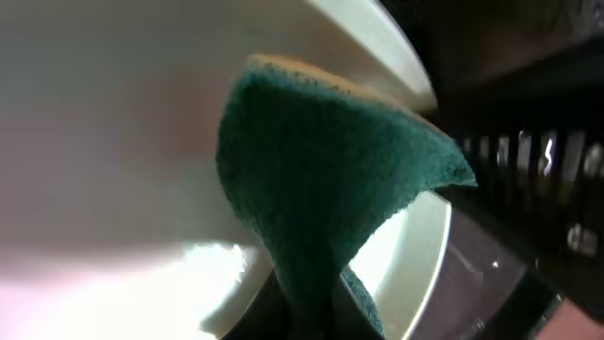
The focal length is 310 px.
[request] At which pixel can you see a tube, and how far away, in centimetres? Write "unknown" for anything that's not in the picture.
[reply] unknown
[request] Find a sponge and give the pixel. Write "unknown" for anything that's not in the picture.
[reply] [330, 179]
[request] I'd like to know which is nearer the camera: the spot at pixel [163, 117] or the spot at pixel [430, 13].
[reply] the spot at pixel [163, 117]
